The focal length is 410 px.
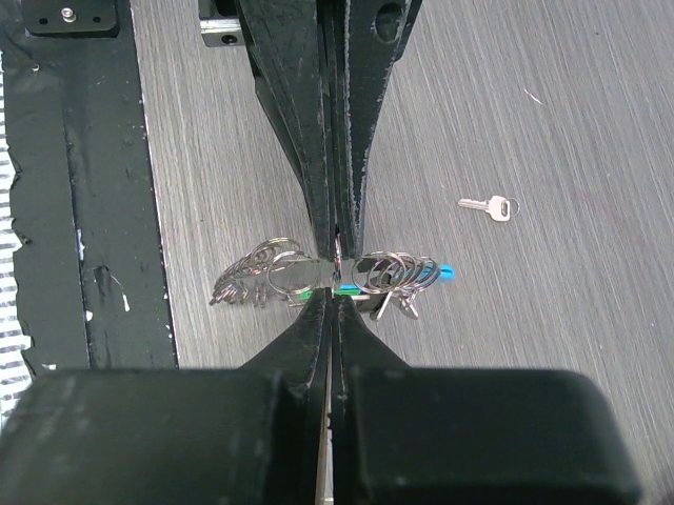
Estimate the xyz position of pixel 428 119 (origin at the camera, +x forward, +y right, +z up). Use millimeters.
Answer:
(391, 85, 126)

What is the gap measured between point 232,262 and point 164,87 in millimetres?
163

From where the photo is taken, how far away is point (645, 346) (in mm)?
389

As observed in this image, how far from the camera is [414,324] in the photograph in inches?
13.89

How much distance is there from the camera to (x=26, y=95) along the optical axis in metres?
0.327

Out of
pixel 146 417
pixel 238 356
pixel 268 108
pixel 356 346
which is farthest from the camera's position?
pixel 238 356

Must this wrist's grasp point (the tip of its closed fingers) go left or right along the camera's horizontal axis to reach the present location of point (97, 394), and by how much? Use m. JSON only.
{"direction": "left", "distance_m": 0.017}

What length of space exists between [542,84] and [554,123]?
0.143ft

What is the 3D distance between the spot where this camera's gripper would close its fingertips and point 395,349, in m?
0.213

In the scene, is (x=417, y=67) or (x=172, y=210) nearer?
(x=172, y=210)

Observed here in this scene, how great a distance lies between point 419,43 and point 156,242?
12.21 inches

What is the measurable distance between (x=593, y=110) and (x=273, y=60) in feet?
1.436

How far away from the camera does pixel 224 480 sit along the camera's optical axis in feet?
0.096

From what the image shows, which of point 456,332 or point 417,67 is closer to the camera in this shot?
point 456,332

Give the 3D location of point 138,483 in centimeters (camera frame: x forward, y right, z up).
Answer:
(2.9, -1.4, -1.6)

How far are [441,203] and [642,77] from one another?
291 millimetres

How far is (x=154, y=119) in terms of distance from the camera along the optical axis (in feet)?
1.128

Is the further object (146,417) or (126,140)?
(126,140)

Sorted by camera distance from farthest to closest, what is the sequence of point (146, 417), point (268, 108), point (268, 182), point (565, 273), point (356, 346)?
1. point (565, 273)
2. point (268, 182)
3. point (268, 108)
4. point (356, 346)
5. point (146, 417)

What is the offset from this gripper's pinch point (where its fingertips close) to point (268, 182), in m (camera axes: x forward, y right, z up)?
(0.203, -0.057, 0.077)

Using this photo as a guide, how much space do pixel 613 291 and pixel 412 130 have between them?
0.815ft

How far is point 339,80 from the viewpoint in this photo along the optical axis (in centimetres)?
11.5

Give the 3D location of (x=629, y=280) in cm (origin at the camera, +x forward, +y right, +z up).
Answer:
(39.9, 28.4, -2.8)

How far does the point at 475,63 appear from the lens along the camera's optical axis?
0.413 m

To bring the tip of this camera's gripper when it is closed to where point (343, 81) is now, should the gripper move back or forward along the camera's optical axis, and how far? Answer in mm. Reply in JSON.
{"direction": "back", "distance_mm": 34}

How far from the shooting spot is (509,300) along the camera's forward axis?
373 millimetres

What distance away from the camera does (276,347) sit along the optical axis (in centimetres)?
9.3
